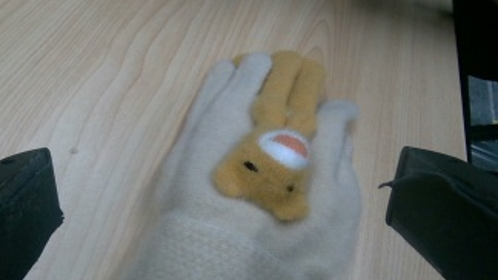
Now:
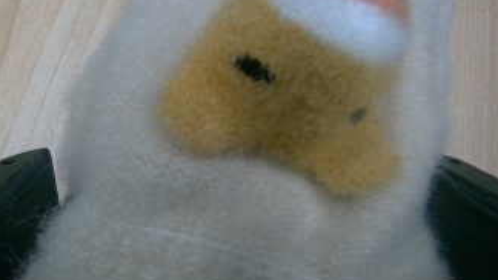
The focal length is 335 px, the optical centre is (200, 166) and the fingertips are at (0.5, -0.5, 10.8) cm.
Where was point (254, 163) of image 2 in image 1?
[249, 203]
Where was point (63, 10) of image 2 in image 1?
[144, 114]
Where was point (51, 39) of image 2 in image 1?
[136, 129]
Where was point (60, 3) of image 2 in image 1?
[143, 110]
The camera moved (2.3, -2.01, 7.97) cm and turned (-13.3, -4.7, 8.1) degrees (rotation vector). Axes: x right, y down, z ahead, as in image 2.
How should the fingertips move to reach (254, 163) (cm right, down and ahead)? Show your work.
Match in image 1: (249, 203)
Lens distortion: small
Corrected for the turn = (249, 203) rotated by (13.3, 4.7, -8.1) degrees = (277, 116)
Shift in y = 116 - 163 = -47 px
Pixels from centre = 116 - 166 = -50 px
Depth = (focal length * move down - pixels from centre * move ahead) / shift = (335 * (-2.01) - (-50) * 7.97) / (-47) = (-673.35 - (-398.5)) / (-47) = -274.85 / (-47) = 5.8 cm
Right of the camera = (x - centre x) * depth / focal length = (254 - 200) * 5.8 / 335 = 0.9 cm
Down from the camera = (y - centre y) * depth / focal length = (163 - 166) * 5.8 / 335 = -0.1 cm
From the fingertips = (right, down, depth) - fingertips = (0.9, -0.1, 5.8) - (0.5, -0.5, 10.8) = (0.4, 0.4, -5.0) cm
Would the fingertips close on that exact spot? maybe
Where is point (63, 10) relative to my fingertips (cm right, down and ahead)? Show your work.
Match in image 1: (144, 114)
Lens distortion: small
Corrected for the turn = (144, 114) rotated by (13.3, 4.7, -8.1) degrees = (157, 38)
Shift in x = 157 - 63 = 94 px
Pixels from centre = 157 - 200 = -43 px
Depth = (focal length * move right - pixels from centre * move ahead) / shift = (335 * 2.3 - (-43) * 7.97) / 94 = (770.5 - (-342.71)) / 94 = 1113.21 / 94 = 11.8 cm
Right of the camera = (x - centre x) * depth / focal length = (63 - 200) * 11.8 / 335 = -4.8 cm
Down from the camera = (y - centre y) * depth / focal length = (10 - 166) * 11.8 / 335 = -5.5 cm
From the fingertips = (right, down, depth) - fingertips = (-4.8, -5.5, 11.8) - (0.5, -0.5, 10.8) = (-5.3, -5.0, 1.0) cm
Would the fingertips close on that exact spot? no
